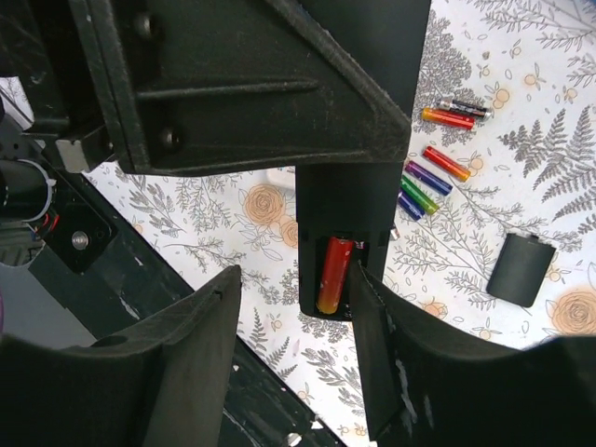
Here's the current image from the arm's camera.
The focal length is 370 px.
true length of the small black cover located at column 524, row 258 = 59 millimeters.
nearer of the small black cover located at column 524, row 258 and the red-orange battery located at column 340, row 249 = The red-orange battery.
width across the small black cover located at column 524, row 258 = 39 millimeters.
